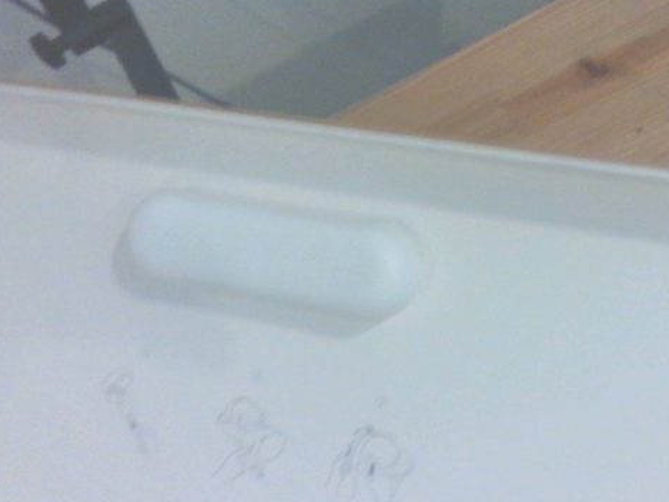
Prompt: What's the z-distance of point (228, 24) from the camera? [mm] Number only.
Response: 927

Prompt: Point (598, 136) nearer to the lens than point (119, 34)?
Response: Yep

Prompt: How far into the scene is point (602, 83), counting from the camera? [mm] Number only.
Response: 583

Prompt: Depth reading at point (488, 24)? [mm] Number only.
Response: 1100

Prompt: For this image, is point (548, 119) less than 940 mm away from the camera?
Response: Yep

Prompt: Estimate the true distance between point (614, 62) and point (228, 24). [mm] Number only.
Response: 467

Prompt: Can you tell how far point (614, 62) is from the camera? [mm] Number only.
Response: 587

